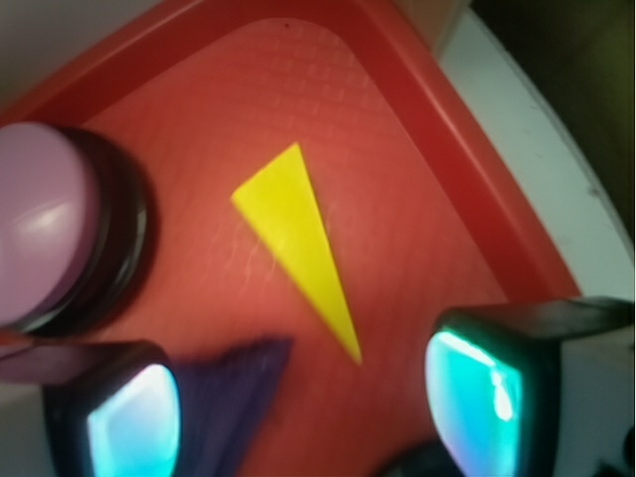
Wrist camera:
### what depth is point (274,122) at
136 mm.

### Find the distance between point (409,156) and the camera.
131 mm.

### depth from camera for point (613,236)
125 mm.

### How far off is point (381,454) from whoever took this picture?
117 mm.

